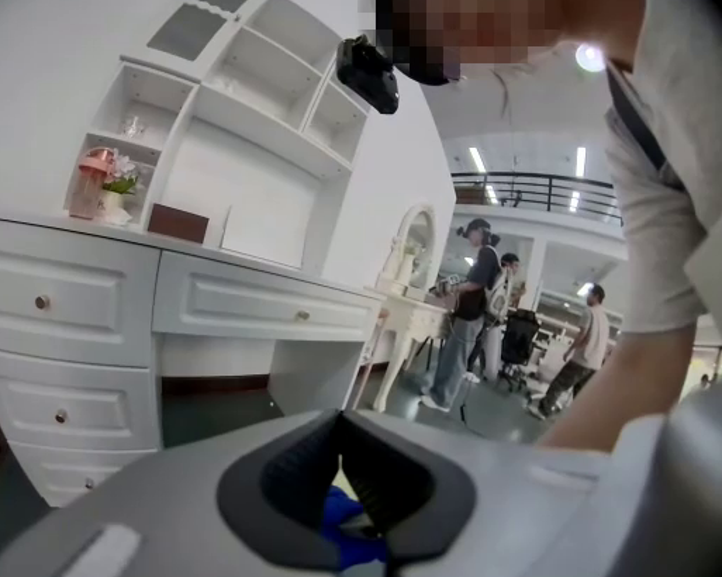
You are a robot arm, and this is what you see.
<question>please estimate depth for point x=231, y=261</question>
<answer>335 millimetres.</answer>
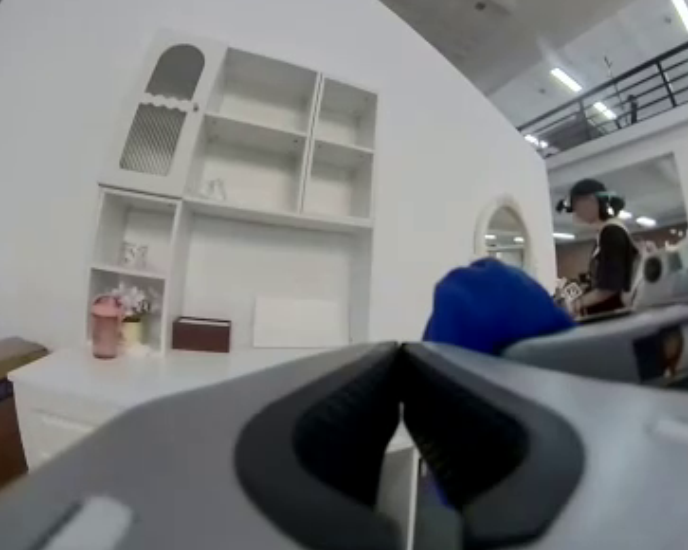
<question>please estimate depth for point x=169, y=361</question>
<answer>852 millimetres.</answer>
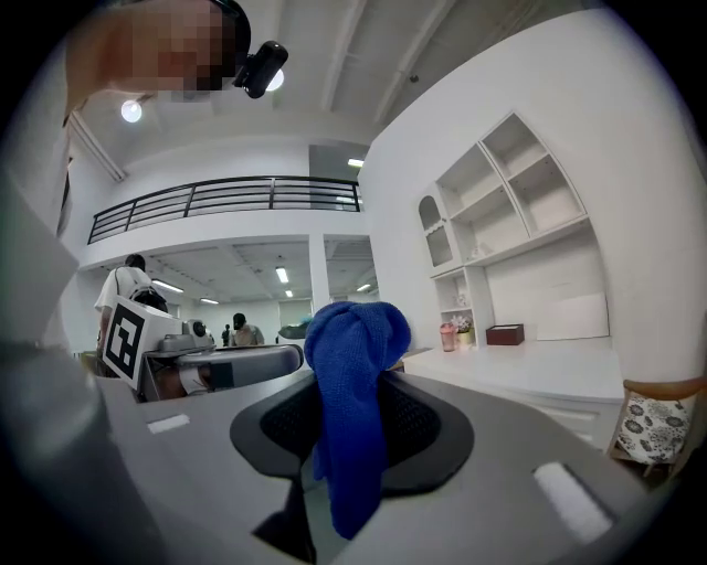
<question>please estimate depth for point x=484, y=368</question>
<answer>569 millimetres.</answer>
